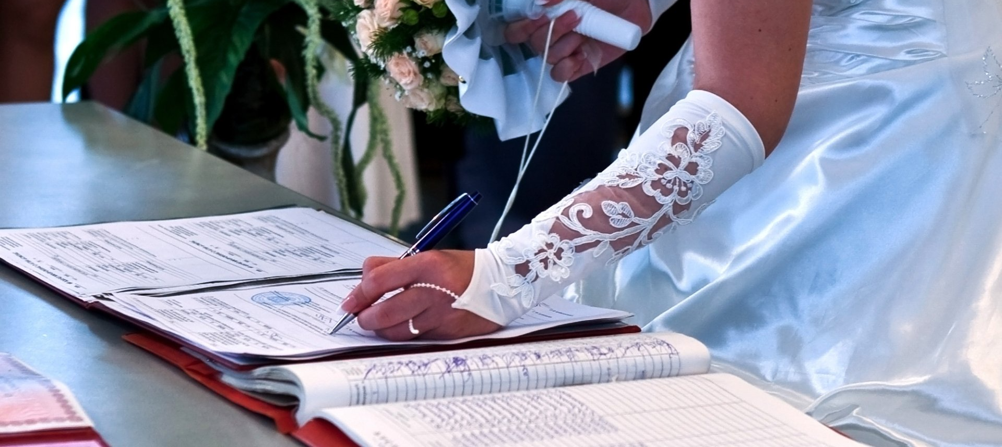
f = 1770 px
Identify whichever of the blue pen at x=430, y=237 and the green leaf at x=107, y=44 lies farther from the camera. the green leaf
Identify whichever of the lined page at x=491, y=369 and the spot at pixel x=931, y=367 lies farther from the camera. the spot at pixel x=931, y=367
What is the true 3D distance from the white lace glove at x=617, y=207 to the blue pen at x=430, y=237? about 121 millimetres
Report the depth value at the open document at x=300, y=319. about 1106 millimetres
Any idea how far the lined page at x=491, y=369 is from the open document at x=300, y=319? about 163 millimetres
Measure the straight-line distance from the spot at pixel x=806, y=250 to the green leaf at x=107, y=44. about 1032 millimetres
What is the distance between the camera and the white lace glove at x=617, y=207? about 1120 millimetres
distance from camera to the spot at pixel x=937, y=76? about 1250 millimetres
